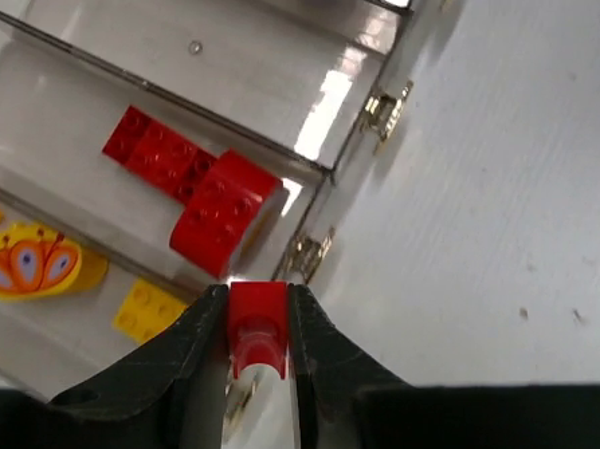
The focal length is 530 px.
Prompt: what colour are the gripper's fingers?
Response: the gripper's fingers are black.

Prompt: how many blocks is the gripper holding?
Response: the gripper is holding one block.

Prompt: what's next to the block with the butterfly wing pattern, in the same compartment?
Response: a small yellow block is next to the butterfly-patterned one.

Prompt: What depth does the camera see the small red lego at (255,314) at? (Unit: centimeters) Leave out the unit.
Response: 14.1

